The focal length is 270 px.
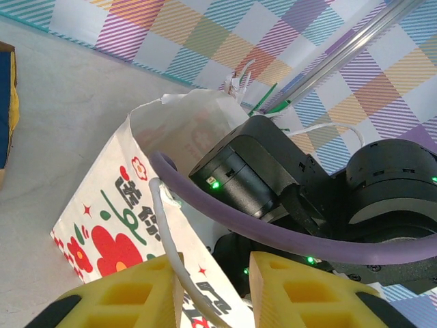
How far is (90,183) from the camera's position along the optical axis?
0.727 feet

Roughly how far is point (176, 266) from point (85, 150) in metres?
0.410

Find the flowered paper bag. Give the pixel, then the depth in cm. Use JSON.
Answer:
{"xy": [103, 226], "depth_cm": 23.1}

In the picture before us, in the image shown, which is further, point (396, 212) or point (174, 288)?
point (396, 212)

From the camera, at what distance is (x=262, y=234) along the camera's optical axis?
8.9 centimetres

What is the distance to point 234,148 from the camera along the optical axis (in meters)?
0.173

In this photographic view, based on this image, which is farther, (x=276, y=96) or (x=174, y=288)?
(x=276, y=96)

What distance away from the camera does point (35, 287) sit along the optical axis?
306 millimetres

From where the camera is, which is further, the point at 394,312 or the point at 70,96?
the point at 70,96

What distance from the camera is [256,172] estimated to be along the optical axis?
0.175 metres

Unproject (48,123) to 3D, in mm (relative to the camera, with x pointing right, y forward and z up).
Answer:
(-260, 417, 64)

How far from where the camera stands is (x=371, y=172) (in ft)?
0.529

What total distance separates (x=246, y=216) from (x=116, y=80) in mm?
550

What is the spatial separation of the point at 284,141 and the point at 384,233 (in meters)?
0.081

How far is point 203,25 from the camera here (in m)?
0.611

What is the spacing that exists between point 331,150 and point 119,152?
74.8 centimetres

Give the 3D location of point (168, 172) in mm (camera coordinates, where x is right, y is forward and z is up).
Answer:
(-19, 111, -3)

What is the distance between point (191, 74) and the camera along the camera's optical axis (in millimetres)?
724
